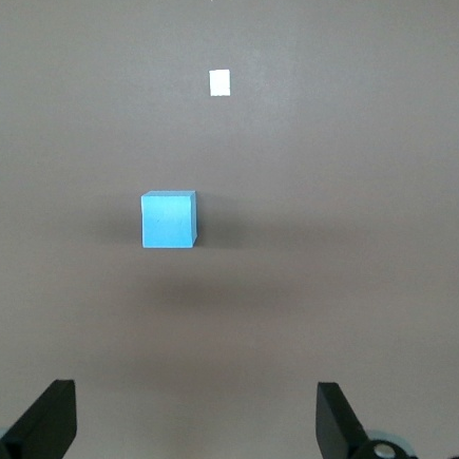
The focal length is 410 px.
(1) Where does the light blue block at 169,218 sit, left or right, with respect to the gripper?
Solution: left
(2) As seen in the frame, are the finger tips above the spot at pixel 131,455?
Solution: yes
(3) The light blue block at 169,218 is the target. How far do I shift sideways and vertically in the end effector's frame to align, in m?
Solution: left: 0.054 / up: 0.054
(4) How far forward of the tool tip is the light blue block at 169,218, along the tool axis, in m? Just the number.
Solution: 0.322
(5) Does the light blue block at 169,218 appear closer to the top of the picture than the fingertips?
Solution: yes
